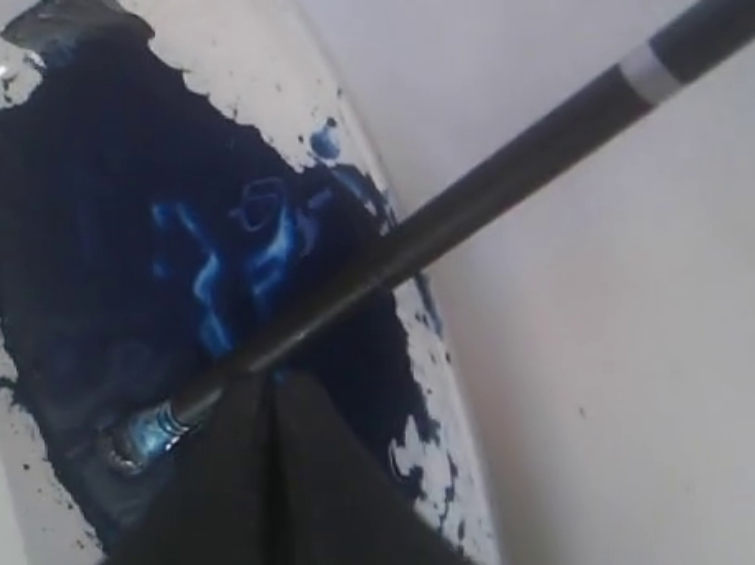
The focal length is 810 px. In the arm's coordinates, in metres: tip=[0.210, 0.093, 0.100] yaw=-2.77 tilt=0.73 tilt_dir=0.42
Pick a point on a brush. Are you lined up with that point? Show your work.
Brush: pixel (473, 198)
Spot straight below the gripper: (533, 258)
Gap right in the image ≈ -0.009 m
Gap up in the image ≈ 0.015 m
Image right, in the arm's axes = (cos(yaw), sin(yaw)) = (cos(-2.77), sin(-2.77)) = (-0.932, -0.363)
Image up, in the arm's axes = (-sin(yaw), cos(yaw)) = (0.363, -0.932)
Move = gap right × image right + gap up × image up = -0.009 × (-0.932, -0.363) + 0.015 × (0.363, -0.932) = (0.014, -0.011) m
New position = tip + move = (0.210, 0.093) + (0.014, -0.011) = (0.224, 0.082) m
Length of the move = √(0.014² + (-0.011)²) = 0.018 m
Lined up (within 0.02 m)? 0.018 < 0.02, so yes
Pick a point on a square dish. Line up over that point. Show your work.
Square dish: pixel (226, 9)
Spot straight below the gripper: (533, 258)
Gap right in the image ≈ -0.086 m
Gap up in the image ≈ 0.046 m
Image right, in the arm's axes = (cos(yaw), sin(yaw)) = (cos(-2.77), sin(-2.77)) = (-0.932, -0.363)
Image up, in the arm's axes = (-sin(yaw), cos(yaw)) = (0.363, -0.932)
Move = gap right × image right + gap up × image up = -0.086 × (-0.932, -0.363) + 0.046 × (0.363, -0.932) = (0.097, -0.012) m
New position = tip + move = (0.210, 0.093) + (0.097, -0.012) = (0.307, 0.081) m
Length of the move = √(0.097² + (-0.012)²) = 0.098 m
Lined up before the move (within 0.02 m)? 0.098 ≥ 0.02, so no
